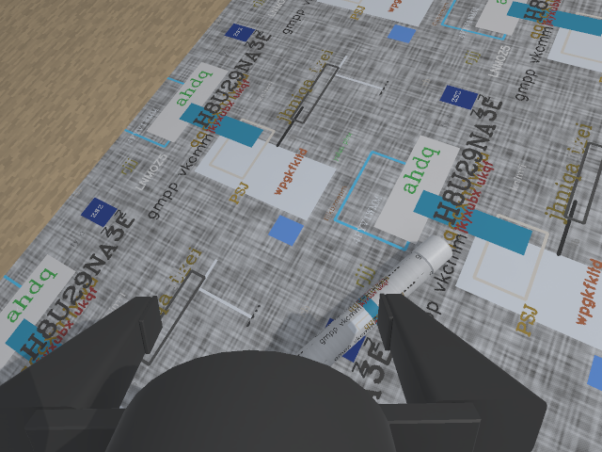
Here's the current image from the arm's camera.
Teleop here — fingers closer to the marker at (368,304) or the spot at pixel (169,164)?
A) the marker at (368,304)
B) the spot at pixel (169,164)
Answer:
A)
In the wrist camera image, what side-to-side and up-down translation aligns the tool tip with the spot at pixel (166,152)?
A) right by 7 cm; up by 4 cm
B) left by 7 cm; down by 4 cm
C) left by 7 cm; up by 4 cm
D) right by 7 cm; down by 4 cm
Answer:
C)
what sideways move puts the gripper in line with the spot at pixel (521,265)?
A) right by 12 cm
B) left by 12 cm
Answer:
A)
how far ahead along the gripper direction is the spot at pixel (521,265)
A) 2 cm
B) 4 cm
Answer:
B)
distance camera the spot at pixel (166,152)
A) 25 cm
B) 12 cm
Answer:
A)
